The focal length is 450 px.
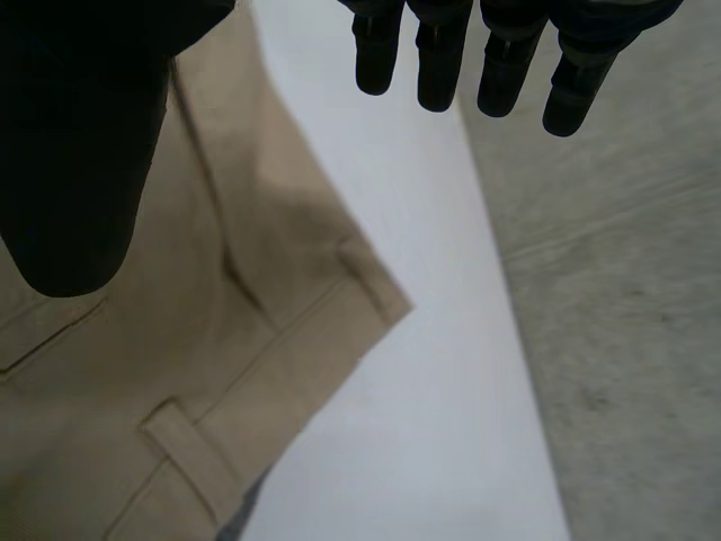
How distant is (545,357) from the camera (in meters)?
0.569

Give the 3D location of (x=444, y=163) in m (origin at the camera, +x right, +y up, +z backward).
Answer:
(0.118, 0.137, -0.594)

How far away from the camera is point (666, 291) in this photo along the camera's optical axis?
19.59 inches

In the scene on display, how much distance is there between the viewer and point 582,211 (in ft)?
1.889

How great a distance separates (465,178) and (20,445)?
586 millimetres

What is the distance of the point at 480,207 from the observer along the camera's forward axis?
642 millimetres

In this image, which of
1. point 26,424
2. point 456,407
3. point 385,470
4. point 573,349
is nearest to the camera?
point 26,424

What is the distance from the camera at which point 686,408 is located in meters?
0.464

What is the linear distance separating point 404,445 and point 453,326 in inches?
6.26

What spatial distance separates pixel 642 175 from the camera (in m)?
0.538

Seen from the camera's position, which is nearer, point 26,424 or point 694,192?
point 26,424

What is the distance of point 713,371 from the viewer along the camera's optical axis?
457mm

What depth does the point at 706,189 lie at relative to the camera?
0.492 metres

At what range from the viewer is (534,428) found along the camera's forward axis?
1.749 ft

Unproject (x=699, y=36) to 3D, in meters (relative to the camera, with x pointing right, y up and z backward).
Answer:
(0.411, 0.276, -0.529)

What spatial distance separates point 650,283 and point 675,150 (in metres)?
0.162

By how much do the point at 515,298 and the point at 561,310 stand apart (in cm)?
6.3

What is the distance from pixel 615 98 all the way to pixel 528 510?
514 millimetres

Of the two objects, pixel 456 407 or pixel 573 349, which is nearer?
pixel 456 407

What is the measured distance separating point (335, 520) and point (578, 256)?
1.511ft

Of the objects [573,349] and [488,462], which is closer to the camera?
[488,462]

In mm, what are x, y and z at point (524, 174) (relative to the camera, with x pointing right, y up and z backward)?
(243, 134, -640)

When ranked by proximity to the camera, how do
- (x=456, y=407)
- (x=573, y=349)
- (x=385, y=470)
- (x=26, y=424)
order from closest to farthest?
(x=26, y=424) < (x=385, y=470) < (x=456, y=407) < (x=573, y=349)
